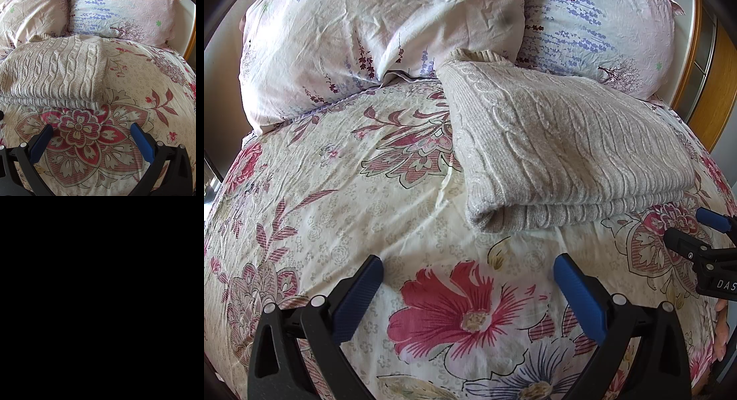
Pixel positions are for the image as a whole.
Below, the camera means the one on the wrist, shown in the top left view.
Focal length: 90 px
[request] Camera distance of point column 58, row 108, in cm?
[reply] 12.7
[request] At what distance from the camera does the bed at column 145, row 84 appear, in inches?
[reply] 6.3
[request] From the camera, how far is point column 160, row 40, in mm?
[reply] 248
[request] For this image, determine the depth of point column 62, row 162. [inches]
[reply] 3.3
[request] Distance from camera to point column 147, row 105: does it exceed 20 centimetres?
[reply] No.
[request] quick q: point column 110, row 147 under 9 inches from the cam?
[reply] Yes.
